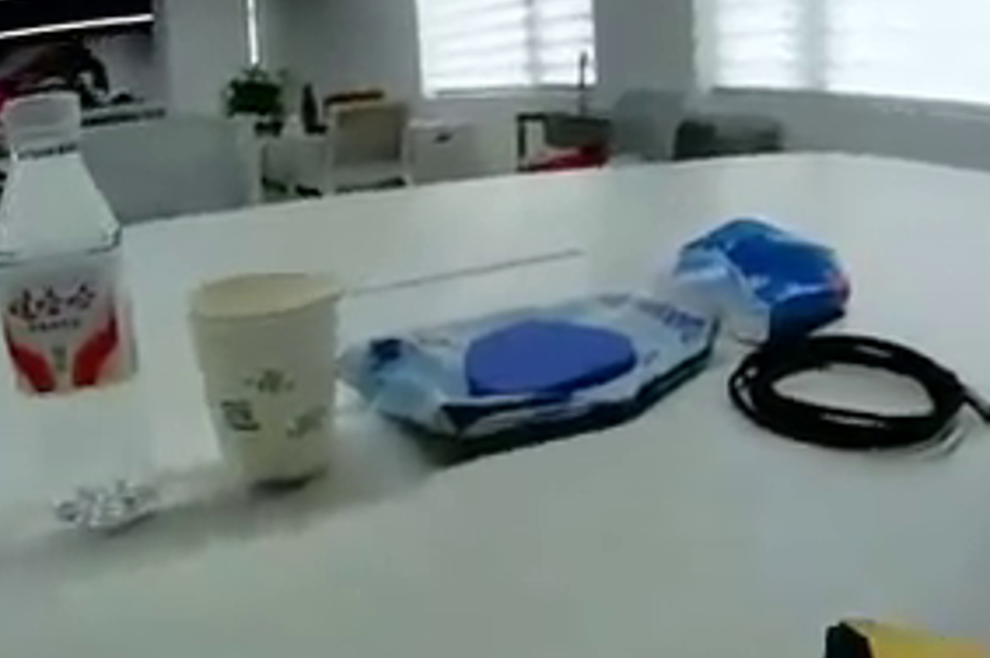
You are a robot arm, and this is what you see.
[request] Find the real distance, not the image one, between the blue disc at (536, 358) and the paper cup at (264, 330). Answer in centimetres.
[reply] 17.9 centimetres
[request] narrower than 10 centimetres, the paper cup? (yes/no)
[reply] yes
[request] Give me the longest visible dimension of the paper cup. Answer in centimetres.
[reply] 9.8 centimetres
[request] Which is nearer to us in this shot, the blue disc or the paper cup?
[reply] the paper cup
